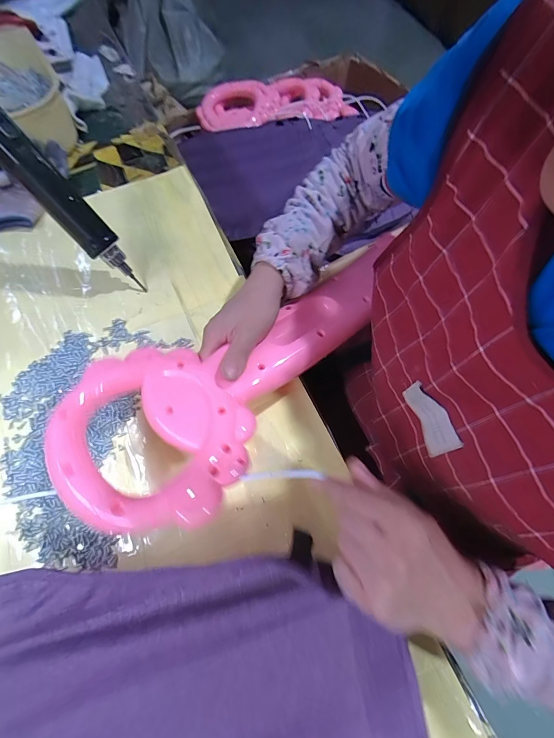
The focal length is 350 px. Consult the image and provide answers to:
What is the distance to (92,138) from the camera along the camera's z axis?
0.619 meters

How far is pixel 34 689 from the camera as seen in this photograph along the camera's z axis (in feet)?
0.873

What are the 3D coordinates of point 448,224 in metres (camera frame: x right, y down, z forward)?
(0.128, -0.108, 0.258)

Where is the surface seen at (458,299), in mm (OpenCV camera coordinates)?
(135, -52, 257)

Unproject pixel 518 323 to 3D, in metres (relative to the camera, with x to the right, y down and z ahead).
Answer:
(0.144, -0.027, 0.207)

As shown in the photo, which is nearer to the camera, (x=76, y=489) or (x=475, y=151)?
(x=475, y=151)

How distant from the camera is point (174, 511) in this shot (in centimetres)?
26.4

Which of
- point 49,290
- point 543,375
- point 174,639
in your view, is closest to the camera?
point 543,375

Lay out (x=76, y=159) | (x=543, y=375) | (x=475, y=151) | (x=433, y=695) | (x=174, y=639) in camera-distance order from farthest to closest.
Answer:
(x=76, y=159) > (x=433, y=695) > (x=174, y=639) > (x=475, y=151) > (x=543, y=375)

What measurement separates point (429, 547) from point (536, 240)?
0.642ft

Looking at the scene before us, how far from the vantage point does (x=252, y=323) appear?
1.128 feet

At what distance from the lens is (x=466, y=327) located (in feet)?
0.815

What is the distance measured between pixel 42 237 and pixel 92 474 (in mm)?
425

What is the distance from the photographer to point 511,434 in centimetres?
24.2

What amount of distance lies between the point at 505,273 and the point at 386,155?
0.198m

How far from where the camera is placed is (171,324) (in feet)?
1.455

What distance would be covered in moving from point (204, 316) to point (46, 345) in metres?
0.206

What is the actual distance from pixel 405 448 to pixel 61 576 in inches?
12.41

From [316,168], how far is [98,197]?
0.371 metres

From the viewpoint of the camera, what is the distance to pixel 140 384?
1.102 ft

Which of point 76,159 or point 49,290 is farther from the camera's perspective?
point 76,159

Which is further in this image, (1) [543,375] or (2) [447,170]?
(2) [447,170]

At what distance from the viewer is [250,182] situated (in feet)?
2.549
